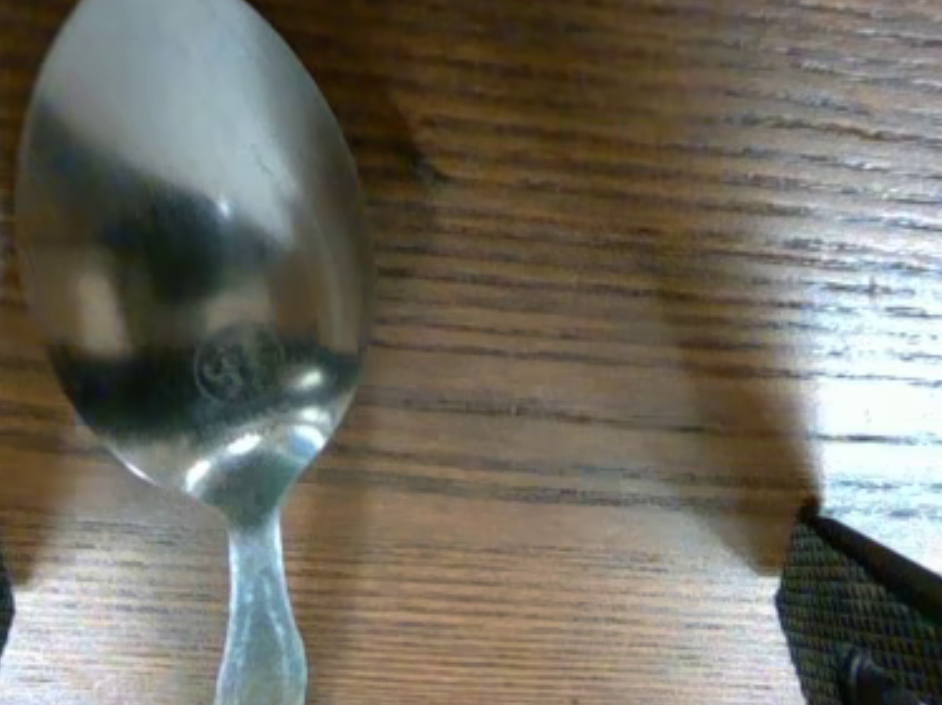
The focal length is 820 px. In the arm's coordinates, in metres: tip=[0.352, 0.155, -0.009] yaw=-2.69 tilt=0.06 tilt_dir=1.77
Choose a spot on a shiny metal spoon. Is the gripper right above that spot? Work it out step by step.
Shiny metal spoon: at (192, 245)
Going straight down, the gripper lands at: (393, 552)
Error right in the image: about -0.015 m
Error up in the image: about 0.046 m
Image right, in the arm's axes = (cos(yaw), sin(yaw)) = (cos(-2.69), sin(-2.69)) = (-0.900, -0.436)
Image up, in the arm's axes = (-sin(yaw), cos(yaw)) = (0.436, -0.900)
Move = error right * image right + error up * image up = -0.015 * (-0.900, -0.436) + 0.046 * (0.436, -0.900) = (0.034, -0.035) m
New position = tip + move = (0.352, 0.155) + (0.034, -0.035) = (0.386, 0.120) m
Distance to move = sqrt(0.034^2 + (-0.035)^2) = 0.049 m
Lined up (within 0.02 m)? 0.049 >= 0.02, so no
